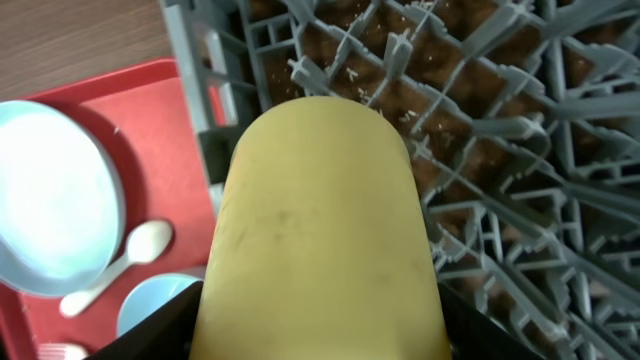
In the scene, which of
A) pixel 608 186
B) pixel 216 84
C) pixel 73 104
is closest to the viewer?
pixel 216 84

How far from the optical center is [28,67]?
30.3cm

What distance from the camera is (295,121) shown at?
0.093 metres

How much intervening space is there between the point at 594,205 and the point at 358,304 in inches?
9.21

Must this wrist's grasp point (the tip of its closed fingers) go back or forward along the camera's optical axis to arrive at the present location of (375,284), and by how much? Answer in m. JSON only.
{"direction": "back", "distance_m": 0.025}

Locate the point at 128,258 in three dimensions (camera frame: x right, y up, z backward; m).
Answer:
(-0.176, -0.074, -0.300)

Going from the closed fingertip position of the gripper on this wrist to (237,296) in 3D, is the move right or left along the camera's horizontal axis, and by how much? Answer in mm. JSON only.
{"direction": "left", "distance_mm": 17}

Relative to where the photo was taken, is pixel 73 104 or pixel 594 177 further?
pixel 73 104

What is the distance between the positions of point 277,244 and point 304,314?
1.6cm

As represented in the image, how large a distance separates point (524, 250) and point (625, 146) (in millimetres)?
92

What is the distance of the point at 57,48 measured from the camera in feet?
0.966

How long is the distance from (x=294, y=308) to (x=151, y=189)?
270 mm

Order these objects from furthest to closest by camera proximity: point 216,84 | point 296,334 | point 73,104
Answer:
point 73,104 > point 216,84 > point 296,334

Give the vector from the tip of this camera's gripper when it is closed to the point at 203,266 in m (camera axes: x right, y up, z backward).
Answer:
(-0.102, -0.044, -0.196)

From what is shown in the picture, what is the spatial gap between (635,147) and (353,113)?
0.225 m

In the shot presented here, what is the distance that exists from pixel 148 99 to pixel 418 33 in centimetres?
22.6

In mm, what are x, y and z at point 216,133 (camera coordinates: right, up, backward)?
(-56, 26, -182)

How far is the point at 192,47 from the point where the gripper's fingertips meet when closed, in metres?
0.145

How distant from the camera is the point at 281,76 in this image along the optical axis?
0.820 ft

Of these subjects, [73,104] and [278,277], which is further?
[73,104]

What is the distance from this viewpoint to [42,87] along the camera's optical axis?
303 mm

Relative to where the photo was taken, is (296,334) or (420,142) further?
(420,142)

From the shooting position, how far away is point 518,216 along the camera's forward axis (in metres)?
0.226

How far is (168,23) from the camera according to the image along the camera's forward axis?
0.167 m

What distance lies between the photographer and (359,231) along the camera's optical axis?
0.075 meters

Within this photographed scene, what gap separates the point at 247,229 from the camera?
0.259 feet

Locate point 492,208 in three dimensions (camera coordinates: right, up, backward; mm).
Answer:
(127, -21, -233)
